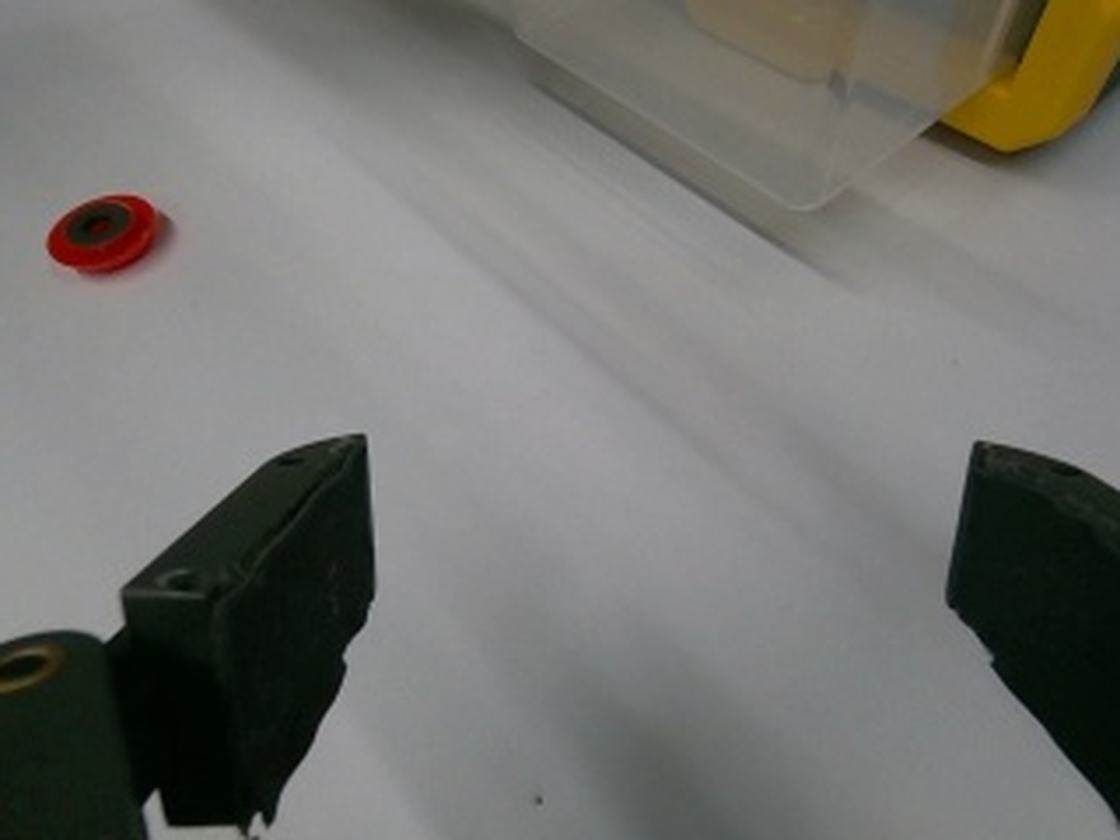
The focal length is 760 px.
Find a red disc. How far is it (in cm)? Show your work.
Location: (99, 236)
Opposite edges: (50, 234), (155, 234)
Size in pixels = 155 − 50 = 105 px
Real size ≈ 3.0 cm
Depth = focal length × real size / size in pixels = 760 × 3.0 / 105 = 21.7 cm
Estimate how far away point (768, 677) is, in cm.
14.2
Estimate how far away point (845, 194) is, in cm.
21.4
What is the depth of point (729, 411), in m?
0.18
